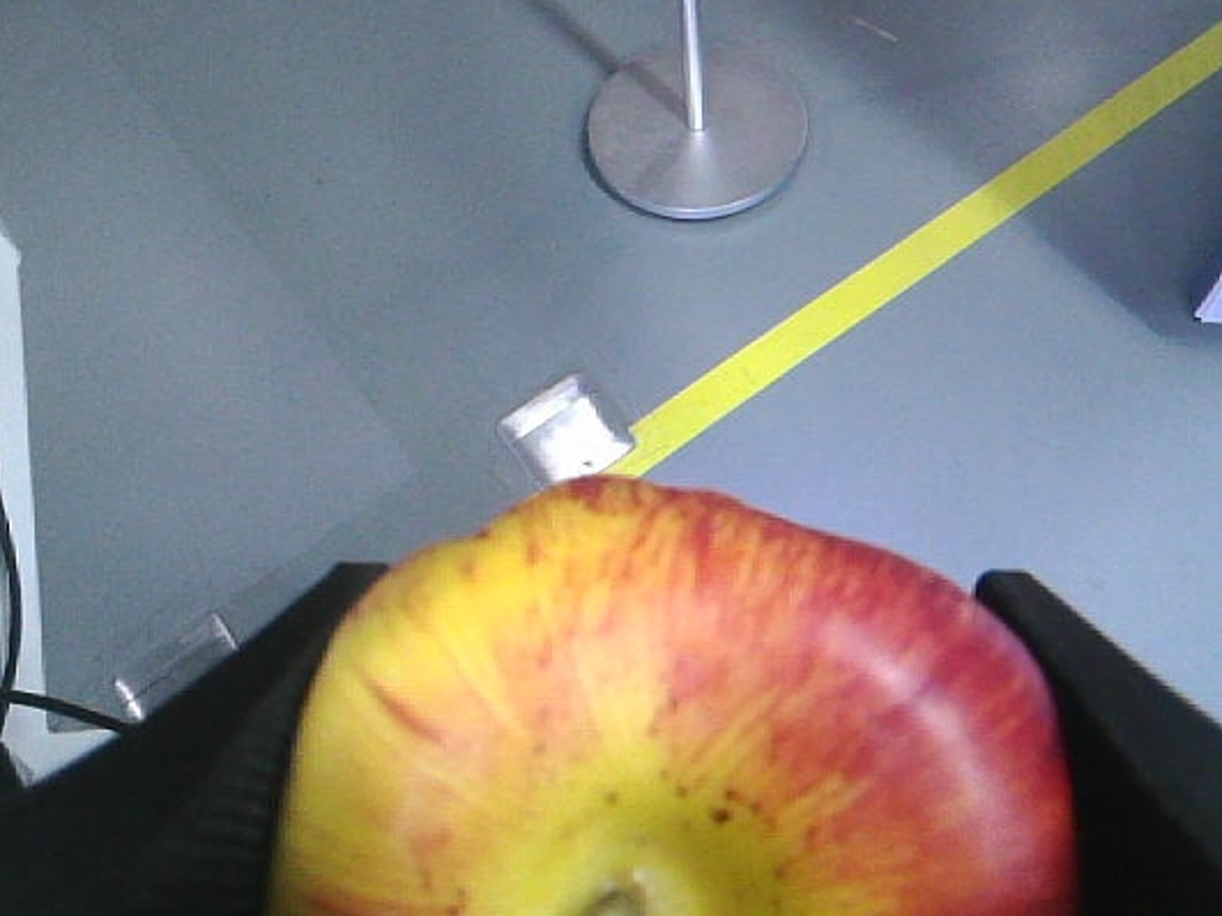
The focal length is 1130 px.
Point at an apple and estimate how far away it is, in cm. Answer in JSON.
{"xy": [640, 719], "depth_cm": 9.2}
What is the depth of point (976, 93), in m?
1.480
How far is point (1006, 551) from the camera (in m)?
1.160
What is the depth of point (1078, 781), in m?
0.093
